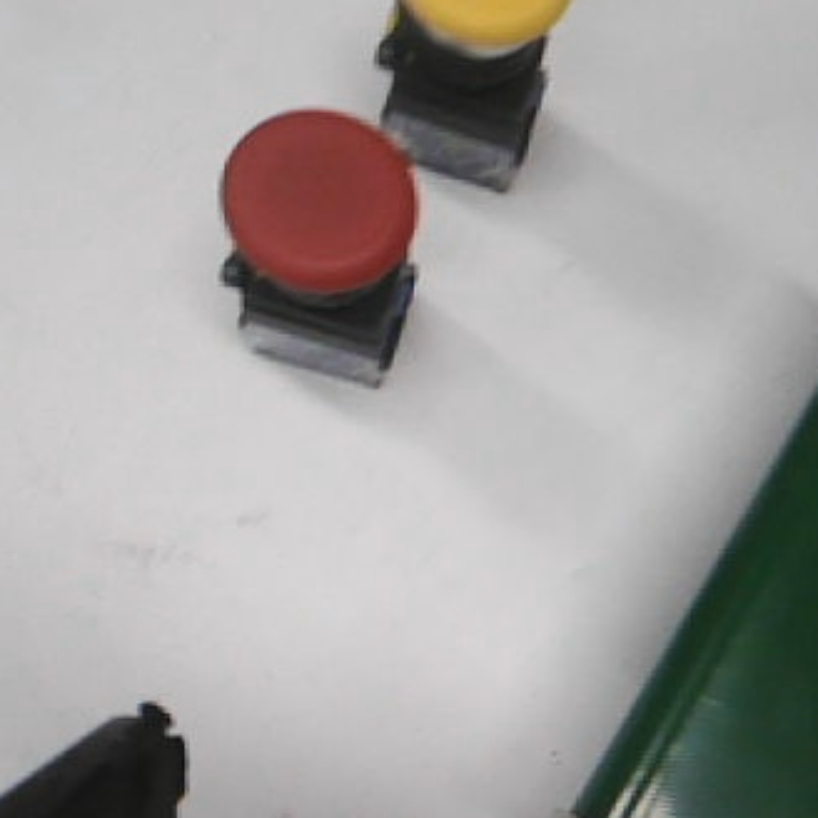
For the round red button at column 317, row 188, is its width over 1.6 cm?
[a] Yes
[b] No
[a]
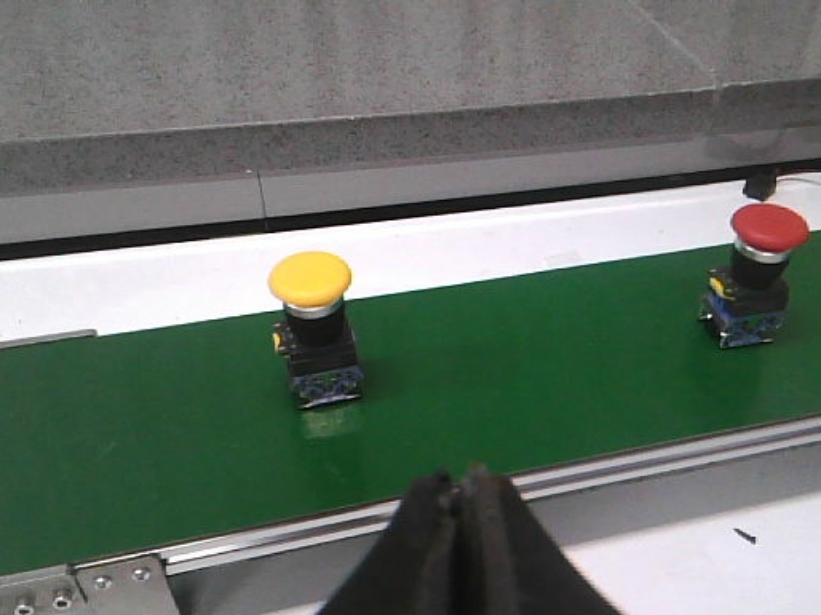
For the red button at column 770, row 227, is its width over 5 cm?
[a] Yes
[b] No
[b]
